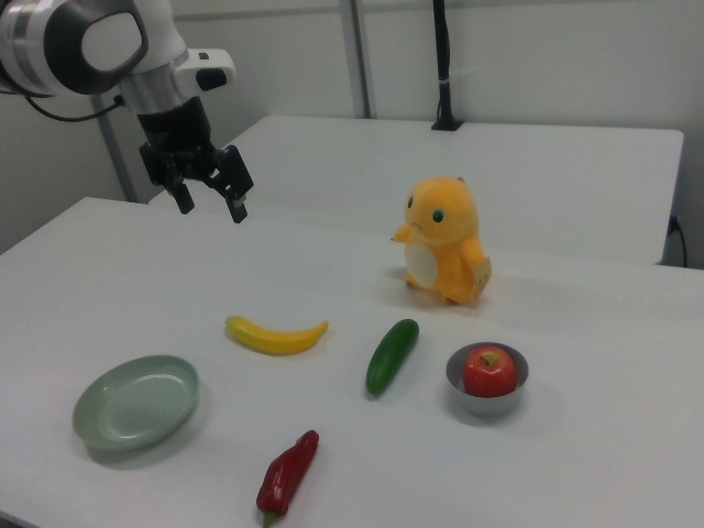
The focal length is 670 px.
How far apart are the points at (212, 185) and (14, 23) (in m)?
0.271
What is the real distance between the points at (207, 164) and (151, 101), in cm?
10.2
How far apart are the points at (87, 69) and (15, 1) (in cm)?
10.9
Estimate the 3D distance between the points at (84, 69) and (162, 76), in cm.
10.7
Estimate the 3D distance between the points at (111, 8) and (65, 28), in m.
0.051
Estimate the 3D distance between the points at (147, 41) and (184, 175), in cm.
18.8
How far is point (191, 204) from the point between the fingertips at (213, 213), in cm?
4.4
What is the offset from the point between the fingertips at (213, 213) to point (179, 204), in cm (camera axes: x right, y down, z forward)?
-4.6, -1.3, 0.3
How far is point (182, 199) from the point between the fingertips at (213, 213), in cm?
4.8
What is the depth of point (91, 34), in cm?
62.3
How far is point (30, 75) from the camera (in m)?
0.642
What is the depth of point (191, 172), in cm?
81.4
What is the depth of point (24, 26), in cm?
62.1
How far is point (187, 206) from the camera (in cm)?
89.9
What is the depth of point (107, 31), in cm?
63.5
